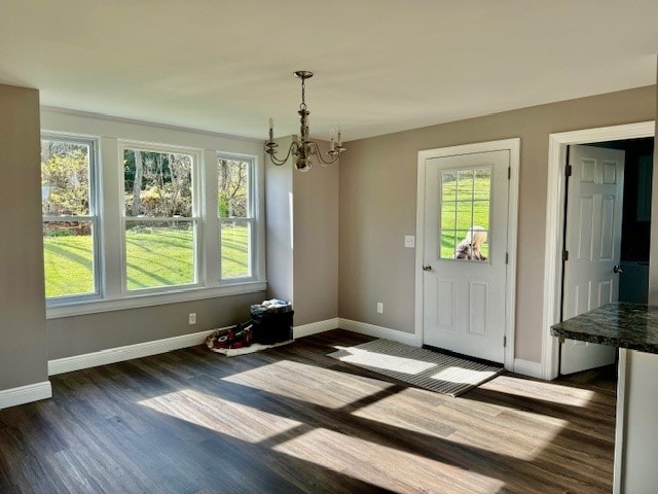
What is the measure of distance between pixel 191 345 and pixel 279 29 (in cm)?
358

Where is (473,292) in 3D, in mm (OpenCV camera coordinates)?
(1407, 446, 4316)

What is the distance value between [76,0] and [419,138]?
3415 millimetres

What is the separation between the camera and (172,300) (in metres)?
4.65

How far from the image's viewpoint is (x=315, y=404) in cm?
331

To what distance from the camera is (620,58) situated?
8.68ft

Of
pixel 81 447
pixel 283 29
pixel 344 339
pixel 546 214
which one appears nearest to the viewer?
pixel 283 29

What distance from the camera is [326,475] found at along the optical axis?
94.3 inches

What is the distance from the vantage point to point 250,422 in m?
3.03

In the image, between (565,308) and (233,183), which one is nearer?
(565,308)

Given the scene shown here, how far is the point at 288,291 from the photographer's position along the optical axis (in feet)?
17.0

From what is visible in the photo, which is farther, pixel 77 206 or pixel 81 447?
pixel 77 206

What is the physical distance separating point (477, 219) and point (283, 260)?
2232mm

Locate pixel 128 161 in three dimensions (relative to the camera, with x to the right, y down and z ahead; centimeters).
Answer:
(-198, -85, 437)

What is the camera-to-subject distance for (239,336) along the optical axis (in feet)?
15.7

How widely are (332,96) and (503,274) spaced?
7.26 feet

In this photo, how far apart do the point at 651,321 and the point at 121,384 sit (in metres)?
3.68

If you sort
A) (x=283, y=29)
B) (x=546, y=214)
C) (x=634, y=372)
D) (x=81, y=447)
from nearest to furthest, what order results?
(x=634, y=372)
(x=283, y=29)
(x=81, y=447)
(x=546, y=214)

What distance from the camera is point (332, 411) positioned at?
3.21 metres

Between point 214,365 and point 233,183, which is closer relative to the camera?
point 214,365

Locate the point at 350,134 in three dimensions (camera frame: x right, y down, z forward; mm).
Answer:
(237, -1267, 4988)

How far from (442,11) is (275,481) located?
2482 mm

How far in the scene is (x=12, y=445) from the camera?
271 cm
